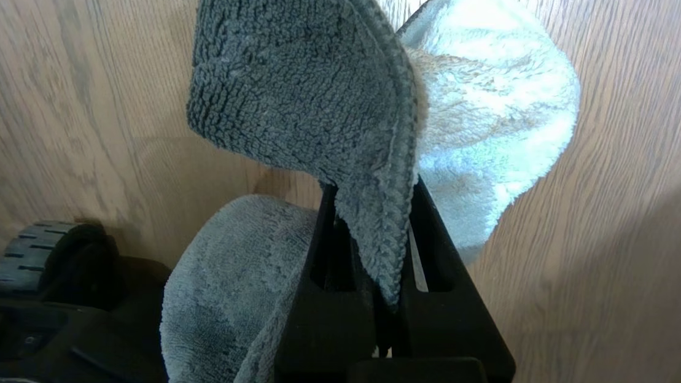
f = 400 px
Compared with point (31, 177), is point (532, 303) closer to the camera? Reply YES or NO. NO.
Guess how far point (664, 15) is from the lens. 16.3 inches.
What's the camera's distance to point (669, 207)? 20.4 inches.
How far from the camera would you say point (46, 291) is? 17.1 inches.
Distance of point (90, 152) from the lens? 19.3 inches.
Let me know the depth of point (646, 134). 18.6 inches.
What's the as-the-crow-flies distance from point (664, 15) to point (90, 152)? 26.7 inches.
